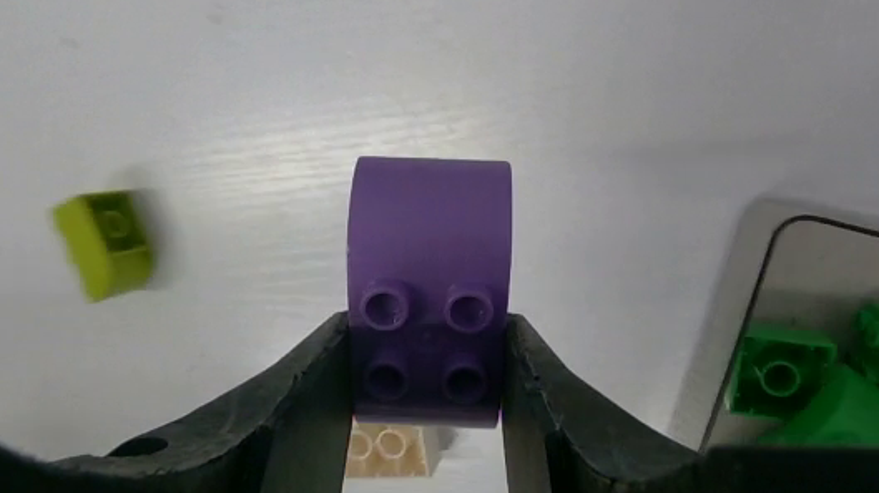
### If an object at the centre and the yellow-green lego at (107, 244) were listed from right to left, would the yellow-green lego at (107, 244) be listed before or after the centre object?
after

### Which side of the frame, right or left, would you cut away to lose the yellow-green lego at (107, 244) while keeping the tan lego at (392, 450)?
left

